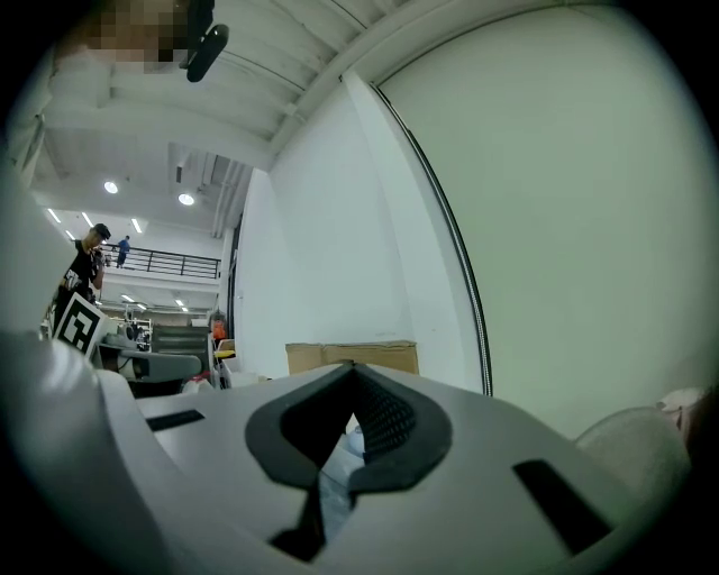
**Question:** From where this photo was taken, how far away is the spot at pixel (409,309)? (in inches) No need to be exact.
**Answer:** roughly 14 in

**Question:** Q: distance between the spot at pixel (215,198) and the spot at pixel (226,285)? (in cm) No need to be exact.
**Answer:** roughly 262 cm

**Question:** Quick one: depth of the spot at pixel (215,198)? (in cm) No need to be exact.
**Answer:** roughly 371 cm

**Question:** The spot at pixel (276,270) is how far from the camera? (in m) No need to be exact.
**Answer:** roughly 0.93 m

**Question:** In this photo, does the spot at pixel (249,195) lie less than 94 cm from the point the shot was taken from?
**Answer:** no

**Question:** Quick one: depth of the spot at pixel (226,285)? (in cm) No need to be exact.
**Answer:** roughly 433 cm

